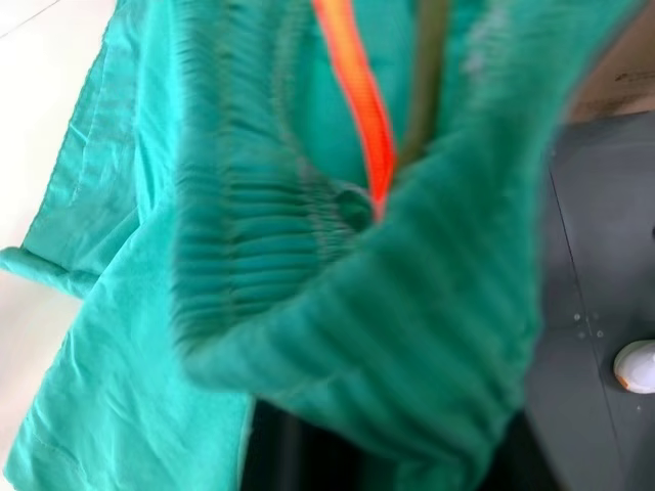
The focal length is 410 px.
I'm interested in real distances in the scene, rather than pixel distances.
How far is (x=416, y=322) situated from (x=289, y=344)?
2.2 centimetres

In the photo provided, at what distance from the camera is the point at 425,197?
80 mm

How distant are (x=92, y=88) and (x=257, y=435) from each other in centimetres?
31.2

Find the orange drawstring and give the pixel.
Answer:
(358, 92)

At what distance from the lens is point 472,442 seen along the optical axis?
0.064 m

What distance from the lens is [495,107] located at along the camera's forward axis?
0.096m

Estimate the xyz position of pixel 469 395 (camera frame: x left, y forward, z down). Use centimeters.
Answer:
(-2.4, 6.6, 2.4)

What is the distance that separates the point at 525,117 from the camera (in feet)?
0.313

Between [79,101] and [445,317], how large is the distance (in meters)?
0.313

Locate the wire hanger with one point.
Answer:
(429, 78)

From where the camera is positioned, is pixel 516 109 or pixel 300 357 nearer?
pixel 300 357

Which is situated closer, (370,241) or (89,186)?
(370,241)

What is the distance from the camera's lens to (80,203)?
0.265 m

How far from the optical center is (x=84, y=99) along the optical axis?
285 mm

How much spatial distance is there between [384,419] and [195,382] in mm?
40

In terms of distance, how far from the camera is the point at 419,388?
0.213 feet

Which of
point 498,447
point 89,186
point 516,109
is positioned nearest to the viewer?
point 498,447

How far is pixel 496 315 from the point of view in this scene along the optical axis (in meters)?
0.074

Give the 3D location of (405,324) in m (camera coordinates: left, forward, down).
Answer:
(-0.014, 0.068, 0.013)
